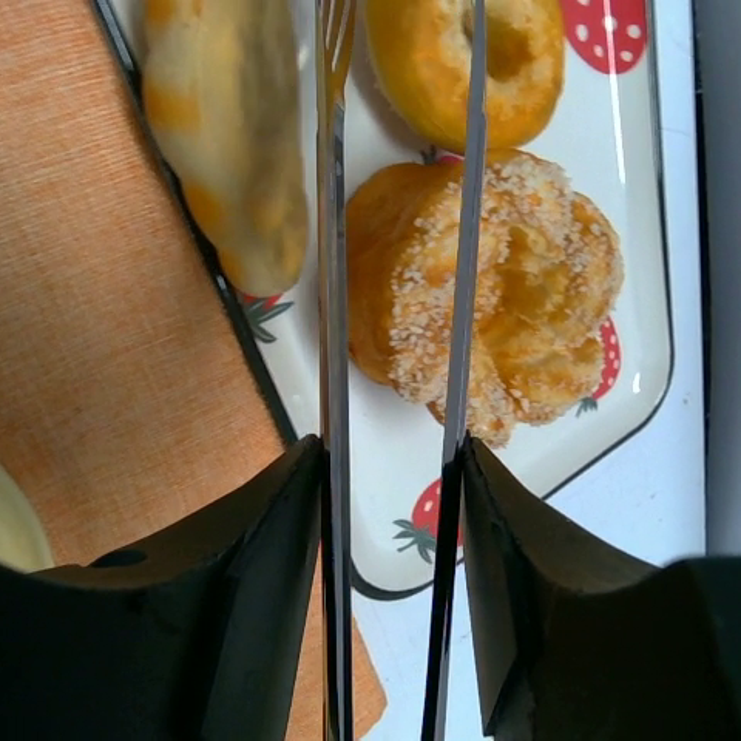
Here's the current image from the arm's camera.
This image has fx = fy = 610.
1. Suppose the sugared bun located at x=548, y=246 gets bumped rightward in the photo. Does that move it toward the centre? Return JSON.
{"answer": "no"}
2. Going to the sugared bun located at x=548, y=246 and then back again, does the gripper move rightward first, in the camera's view? Return JSON.
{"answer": "yes"}
3. Would the NumPy slice img[:, :img.shape[1] // 2] include the part of the plate located at x=599, y=135? Return JSON.
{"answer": "no"}
